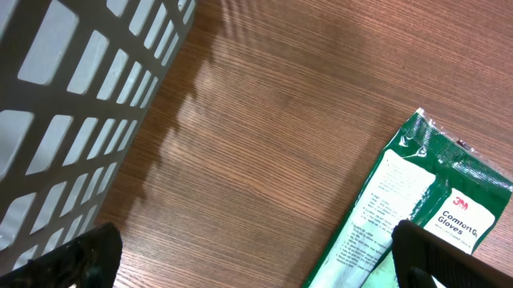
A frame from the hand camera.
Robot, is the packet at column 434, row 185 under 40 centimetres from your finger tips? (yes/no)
Yes
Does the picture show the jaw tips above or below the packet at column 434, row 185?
Below
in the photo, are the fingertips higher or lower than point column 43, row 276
Higher
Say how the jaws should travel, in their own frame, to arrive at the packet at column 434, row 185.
16.8 centimetres right / 7.0 centimetres down / 13.3 centimetres forward
